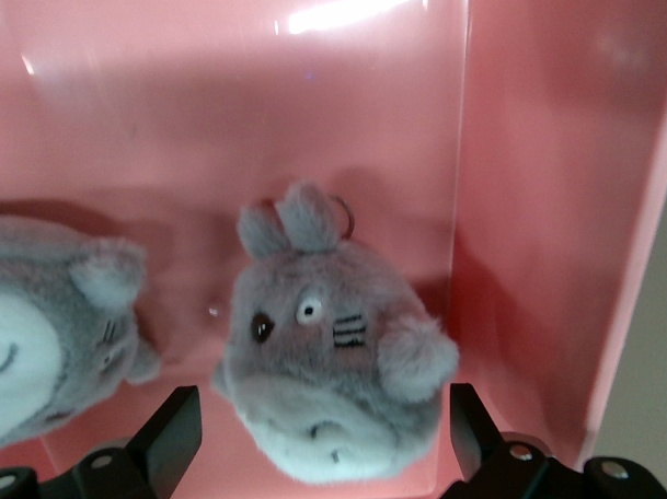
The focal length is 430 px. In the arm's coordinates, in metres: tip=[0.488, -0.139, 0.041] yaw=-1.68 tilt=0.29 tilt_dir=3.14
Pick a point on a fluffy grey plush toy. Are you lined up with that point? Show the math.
Fluffy grey plush toy: at (334, 368)
Going straight down, the gripper lands at: (325, 392)
Gap right in the picture ≈ 0.005 m
Gap up in the picture ≈ 0.029 m
Picture right, in the arm's axes = (cos(yaw), sin(yaw)) = (cos(-1.68), sin(-1.68)) = (-0.109, -0.994)
Picture up, in the arm's axes = (-sin(yaw), cos(yaw)) = (0.994, -0.109)
Move = gap right × picture right + gap up × picture up = 0.005 × (-0.109, -0.994) + 0.029 × (0.994, -0.109) = (0.028, -0.008) m
Target = tip + move = (0.488, -0.139) + (0.028, -0.008) = (0.516, -0.147) m
Distance to move = √(0.028² + (-0.008)²) = 0.029 m
Lined up (within 0.02 m)? 0.029 ≥ 0.02, so no
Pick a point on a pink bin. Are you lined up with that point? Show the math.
Pink bin: at (493, 116)
Going straight down, the gripper lands at: (325, 392)
Gap right in the picture ≈ 0.058 m
Gap up in the picture ≈ 0.102 m
Picture right, in the arm's axes = (cos(yaw), sin(yaw)) = (cos(-1.68), sin(-1.68)) = (-0.109, -0.994)
Picture up, in the arm's axes = (-sin(yaw), cos(yaw)) = (0.994, -0.109)
Move = gap right × picture right + gap up × picture up = 0.058 × (-0.109, -0.994) + 0.102 × (0.994, -0.109) = (0.095, -0.069) m
Target = tip + move = (0.488, -0.139) + (0.095, -0.069) = (0.583, -0.208) m
Distance to move = √(0.095² + (-0.069)²) = 0.117 m
Lined up (within 0.02 m)? 0.117 ≥ 0.02, so no
